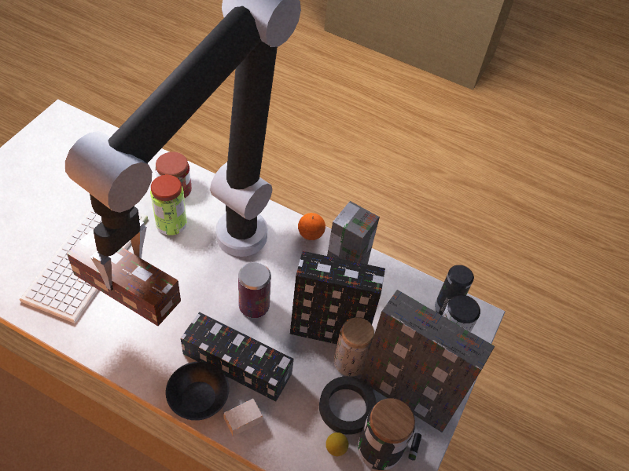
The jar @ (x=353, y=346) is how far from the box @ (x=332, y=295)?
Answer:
0.10 metres
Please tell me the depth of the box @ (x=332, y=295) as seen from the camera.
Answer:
1.28 metres
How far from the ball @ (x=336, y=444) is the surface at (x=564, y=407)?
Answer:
1.27 metres
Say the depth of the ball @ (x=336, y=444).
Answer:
1.25 metres
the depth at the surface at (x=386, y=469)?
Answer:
1.26 metres
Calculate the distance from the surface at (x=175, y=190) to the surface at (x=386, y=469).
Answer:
0.71 metres
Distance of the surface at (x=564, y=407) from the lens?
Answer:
2.24 metres
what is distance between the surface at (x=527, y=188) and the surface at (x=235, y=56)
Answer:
1.99 metres
